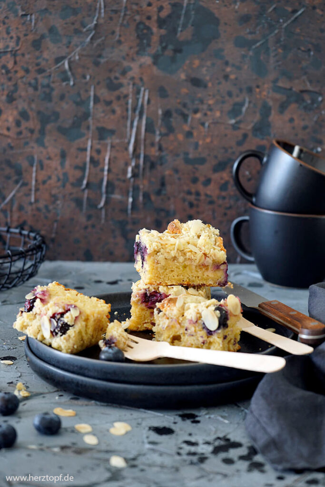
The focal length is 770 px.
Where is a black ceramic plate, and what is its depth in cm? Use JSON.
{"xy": [160, 365], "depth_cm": 55.5}
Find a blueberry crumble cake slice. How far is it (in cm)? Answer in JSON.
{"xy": [63, 318], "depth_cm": 59.2}
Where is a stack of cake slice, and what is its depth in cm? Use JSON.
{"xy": [183, 287], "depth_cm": 67.0}
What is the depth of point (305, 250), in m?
0.87
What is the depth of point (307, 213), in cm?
86.5
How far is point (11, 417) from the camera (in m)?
0.54
